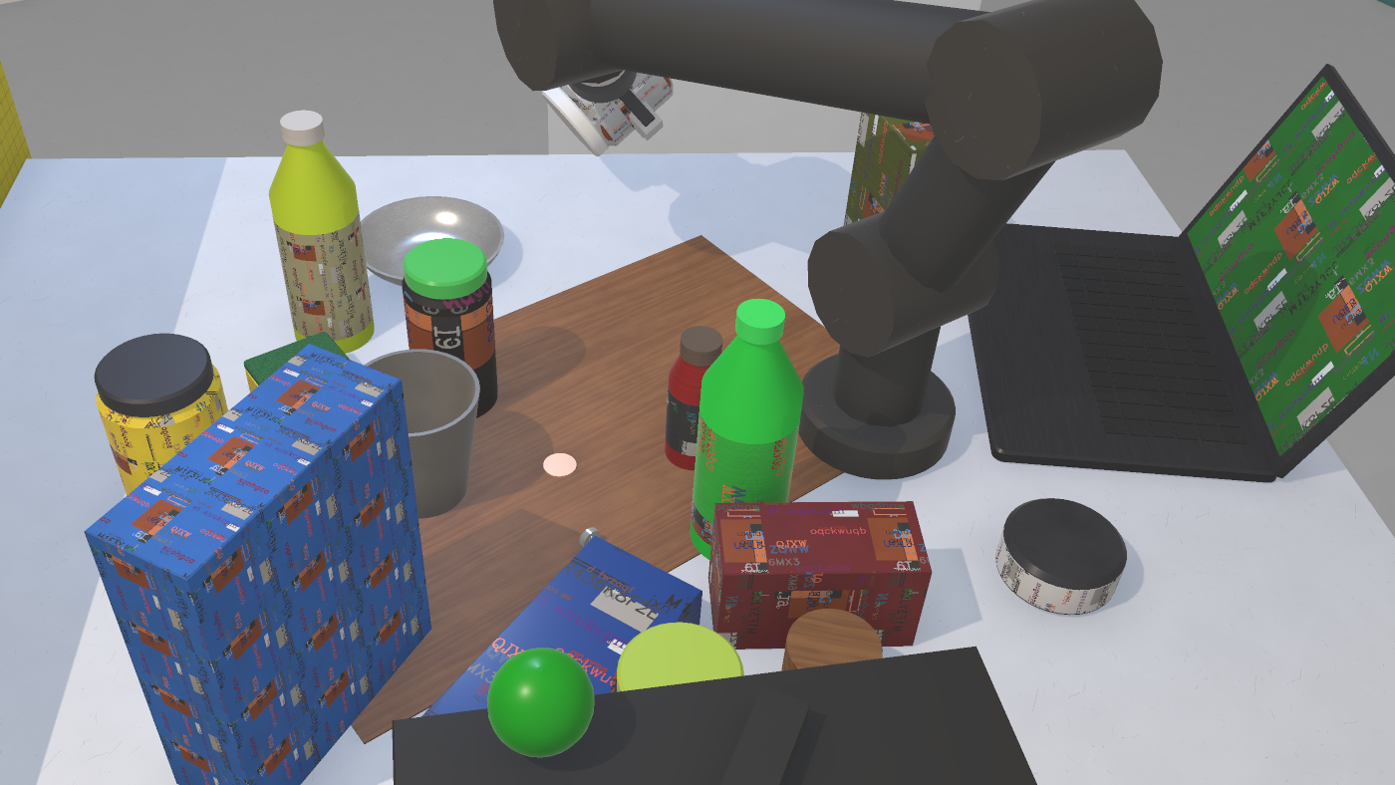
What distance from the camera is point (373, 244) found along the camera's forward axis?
1152 millimetres

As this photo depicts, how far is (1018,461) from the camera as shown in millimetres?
1002

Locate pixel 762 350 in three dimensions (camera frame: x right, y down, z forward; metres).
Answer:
(0.040, -0.026, 0.804)

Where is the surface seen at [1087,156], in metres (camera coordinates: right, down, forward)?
(0.412, -0.249, 1.371)

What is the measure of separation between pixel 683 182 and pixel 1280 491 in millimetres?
615

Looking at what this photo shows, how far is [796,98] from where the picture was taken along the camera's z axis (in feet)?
2.756

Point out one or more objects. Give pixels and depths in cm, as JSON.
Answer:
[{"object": "bottle", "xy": [746, 420], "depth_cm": 81.6}, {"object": "can", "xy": [1060, 556], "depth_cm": 88.6}]

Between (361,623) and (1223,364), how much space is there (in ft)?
2.429

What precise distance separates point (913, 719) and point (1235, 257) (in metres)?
0.733

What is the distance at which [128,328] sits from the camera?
1.067 metres

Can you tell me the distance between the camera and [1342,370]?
0.967 m

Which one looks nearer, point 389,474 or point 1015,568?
point 389,474

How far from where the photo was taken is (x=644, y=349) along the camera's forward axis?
1083mm

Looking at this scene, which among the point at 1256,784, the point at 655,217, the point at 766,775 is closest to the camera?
the point at 766,775

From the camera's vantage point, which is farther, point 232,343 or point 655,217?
point 655,217

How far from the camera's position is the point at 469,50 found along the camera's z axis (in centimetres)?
319.1

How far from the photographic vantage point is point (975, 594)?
902 mm

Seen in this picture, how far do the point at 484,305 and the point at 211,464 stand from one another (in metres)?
0.319
